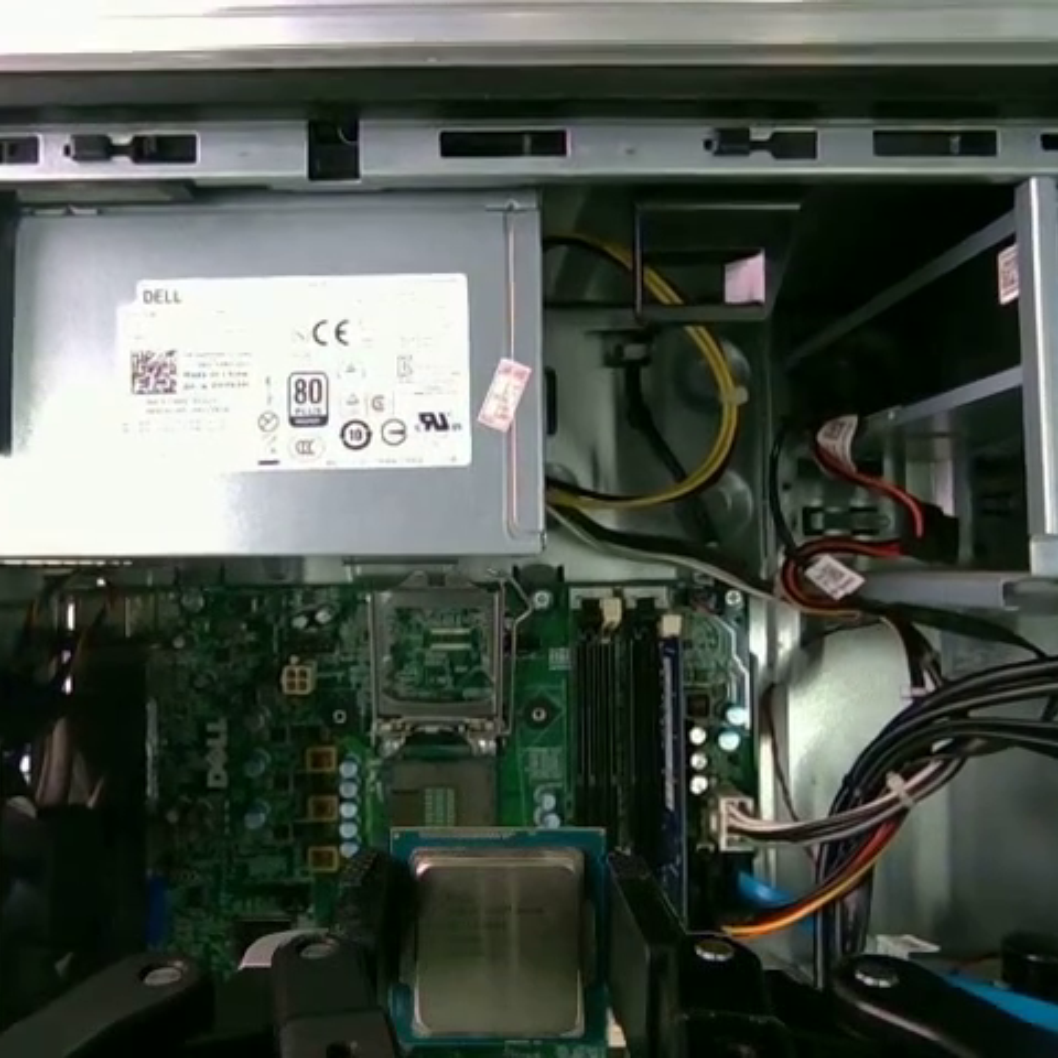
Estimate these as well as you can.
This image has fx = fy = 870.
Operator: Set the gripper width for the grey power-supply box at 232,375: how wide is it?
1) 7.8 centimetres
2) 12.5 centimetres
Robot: 1
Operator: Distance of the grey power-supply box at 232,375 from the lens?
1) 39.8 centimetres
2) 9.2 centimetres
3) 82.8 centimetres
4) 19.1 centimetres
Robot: 4
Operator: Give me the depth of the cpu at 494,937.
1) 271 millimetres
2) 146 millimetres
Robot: 2
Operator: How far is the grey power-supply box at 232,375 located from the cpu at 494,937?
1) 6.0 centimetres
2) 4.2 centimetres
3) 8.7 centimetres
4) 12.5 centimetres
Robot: 4
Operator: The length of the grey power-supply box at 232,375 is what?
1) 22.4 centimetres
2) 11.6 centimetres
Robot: 2
